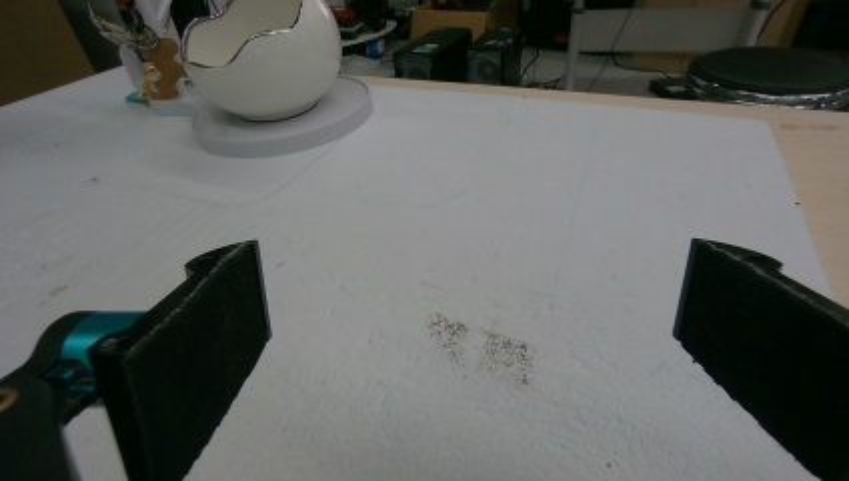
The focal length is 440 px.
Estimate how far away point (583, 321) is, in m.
0.203
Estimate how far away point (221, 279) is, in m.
0.075
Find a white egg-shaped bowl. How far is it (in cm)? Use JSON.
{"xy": [261, 53], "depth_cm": 32.5}
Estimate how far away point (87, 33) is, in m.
1.630
